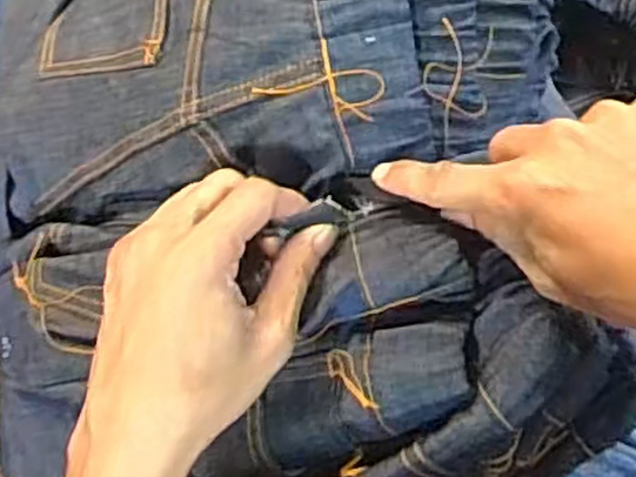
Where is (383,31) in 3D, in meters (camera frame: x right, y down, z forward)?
(0.033, -0.103, 0.407)

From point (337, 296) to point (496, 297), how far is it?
0.075 metres

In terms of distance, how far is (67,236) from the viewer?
47.9 cm

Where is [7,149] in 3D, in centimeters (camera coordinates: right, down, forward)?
(-19.9, -5.8, 54.1)

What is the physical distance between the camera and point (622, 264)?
315 mm

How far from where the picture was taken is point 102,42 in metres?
0.492

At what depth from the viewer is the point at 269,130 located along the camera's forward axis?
0.411 m

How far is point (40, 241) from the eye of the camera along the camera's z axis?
48.6 cm

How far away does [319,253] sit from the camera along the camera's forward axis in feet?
1.315

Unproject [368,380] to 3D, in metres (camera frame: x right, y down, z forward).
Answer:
(0.024, 0.064, 0.394)

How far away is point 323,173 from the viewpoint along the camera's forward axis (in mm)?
412

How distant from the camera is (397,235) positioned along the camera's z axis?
39.7 cm

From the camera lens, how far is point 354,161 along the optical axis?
408 mm

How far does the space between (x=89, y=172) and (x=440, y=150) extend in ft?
0.658
